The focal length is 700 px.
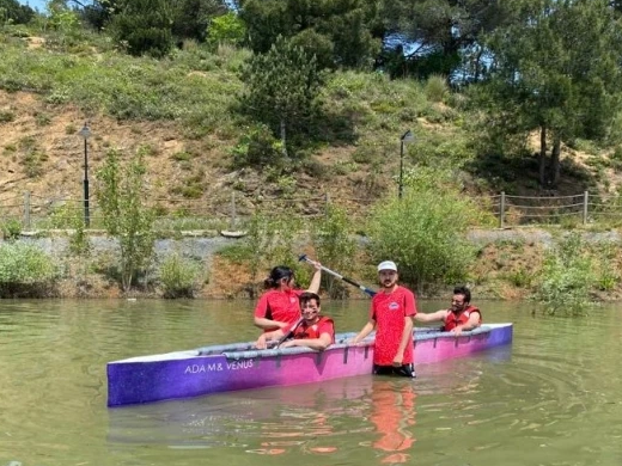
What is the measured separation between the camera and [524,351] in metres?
11.2

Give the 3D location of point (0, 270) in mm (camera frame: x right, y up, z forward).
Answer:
(-8103, -983, 17943)

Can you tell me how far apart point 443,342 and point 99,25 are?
44.3m

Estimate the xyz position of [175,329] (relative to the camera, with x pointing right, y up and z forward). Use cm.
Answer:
(-254, -180, 1295)

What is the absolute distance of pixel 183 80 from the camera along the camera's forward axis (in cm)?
3586

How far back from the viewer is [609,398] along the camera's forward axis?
7865 millimetres

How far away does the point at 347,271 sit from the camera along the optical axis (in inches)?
806

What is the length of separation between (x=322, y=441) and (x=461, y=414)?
177 centimetres

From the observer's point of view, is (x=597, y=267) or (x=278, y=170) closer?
(x=597, y=267)

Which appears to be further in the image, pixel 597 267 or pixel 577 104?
pixel 577 104

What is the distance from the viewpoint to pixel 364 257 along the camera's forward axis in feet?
69.1

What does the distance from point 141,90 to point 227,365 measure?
1123 inches

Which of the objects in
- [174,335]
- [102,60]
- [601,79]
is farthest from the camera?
[102,60]

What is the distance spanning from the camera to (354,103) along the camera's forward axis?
35.4m

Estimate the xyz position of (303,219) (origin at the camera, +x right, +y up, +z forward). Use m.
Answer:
(-0.24, 0.42, 21.54)

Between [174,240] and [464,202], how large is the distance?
28.5 feet

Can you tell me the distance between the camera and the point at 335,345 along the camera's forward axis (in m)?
8.54

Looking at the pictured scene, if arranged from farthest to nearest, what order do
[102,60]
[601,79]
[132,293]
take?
1. [102,60]
2. [601,79]
3. [132,293]

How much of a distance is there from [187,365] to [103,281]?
12.8 meters

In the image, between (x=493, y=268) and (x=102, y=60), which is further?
(x=102, y=60)

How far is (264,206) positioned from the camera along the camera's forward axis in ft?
88.6

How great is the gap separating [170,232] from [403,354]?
13.4 meters

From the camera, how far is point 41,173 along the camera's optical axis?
28.2m
